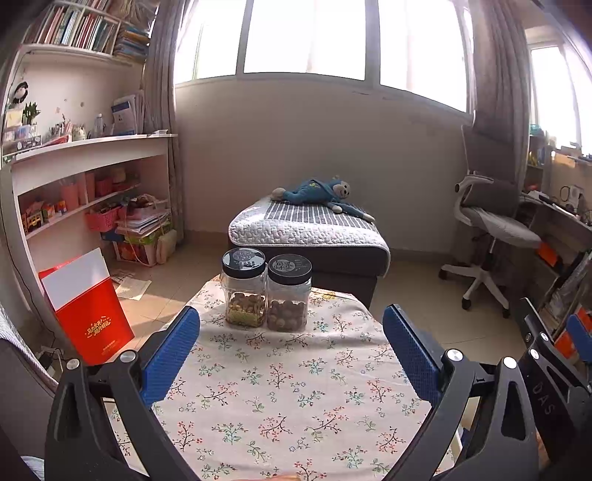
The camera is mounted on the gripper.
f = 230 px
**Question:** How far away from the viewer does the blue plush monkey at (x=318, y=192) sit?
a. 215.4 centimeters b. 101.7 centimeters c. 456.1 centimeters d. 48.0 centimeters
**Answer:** b

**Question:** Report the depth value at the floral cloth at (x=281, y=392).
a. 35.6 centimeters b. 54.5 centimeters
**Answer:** a

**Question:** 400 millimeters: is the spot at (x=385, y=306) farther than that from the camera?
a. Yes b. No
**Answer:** a

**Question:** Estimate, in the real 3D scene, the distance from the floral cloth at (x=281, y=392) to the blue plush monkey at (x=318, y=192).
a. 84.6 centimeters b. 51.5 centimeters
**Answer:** a

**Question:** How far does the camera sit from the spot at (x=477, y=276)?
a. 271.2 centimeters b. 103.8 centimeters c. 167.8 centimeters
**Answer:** b

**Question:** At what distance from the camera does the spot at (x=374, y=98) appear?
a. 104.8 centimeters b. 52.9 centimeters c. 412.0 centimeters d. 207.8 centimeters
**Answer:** a

